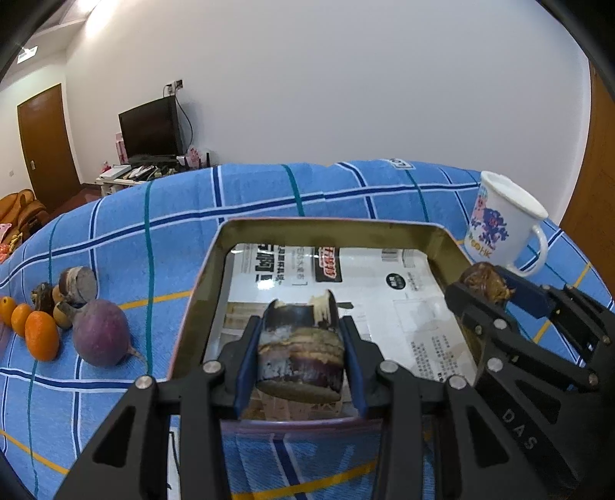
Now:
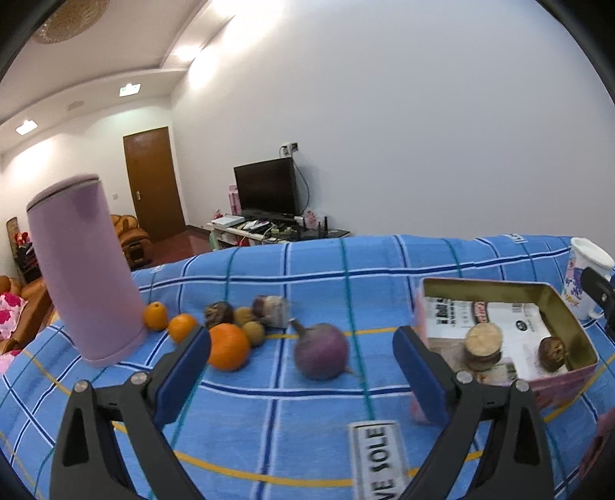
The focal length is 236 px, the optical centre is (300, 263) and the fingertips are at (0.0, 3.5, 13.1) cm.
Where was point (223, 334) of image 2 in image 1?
[34, 323]
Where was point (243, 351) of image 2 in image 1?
[52, 338]
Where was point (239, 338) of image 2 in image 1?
[46, 325]
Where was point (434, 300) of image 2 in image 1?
[255, 247]
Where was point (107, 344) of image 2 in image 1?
out of view
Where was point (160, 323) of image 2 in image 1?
[12, 318]
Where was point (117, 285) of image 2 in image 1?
out of view
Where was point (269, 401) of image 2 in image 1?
[73, 394]
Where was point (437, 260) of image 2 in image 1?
[267, 193]
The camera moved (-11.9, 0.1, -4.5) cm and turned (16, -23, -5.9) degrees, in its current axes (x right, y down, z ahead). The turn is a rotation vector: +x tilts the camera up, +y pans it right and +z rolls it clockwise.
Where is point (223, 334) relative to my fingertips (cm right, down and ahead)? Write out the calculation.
Same point in image 1: (34, 323)
Lens distortion: too large to triangulate
Depth ≈ 21.1 cm
Right of the camera ≈ -7.4 cm
Down from the camera ≈ 6.9 cm
From the fingertips = (right, down, depth) − fingertips = (-7.4, 6.9, 21.1) − (0.0, 3.5, 13.1) = (-7.4, 3.4, 8.0) cm
Would closing now pinch that exact spot? no
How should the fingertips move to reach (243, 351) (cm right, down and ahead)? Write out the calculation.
Same point in image 1: (52, 338)
Lens distortion: too large to triangulate
Depth ≈ 20.9 cm
Right of the camera ≈ -5.4 cm
Down from the camera ≈ 8.4 cm
From the fingertips = (right, down, depth) − fingertips = (-5.4, 8.4, 20.9) − (0.0, 3.5, 13.1) = (-5.4, 4.9, 7.8) cm
Would closing now pinch that exact spot? no
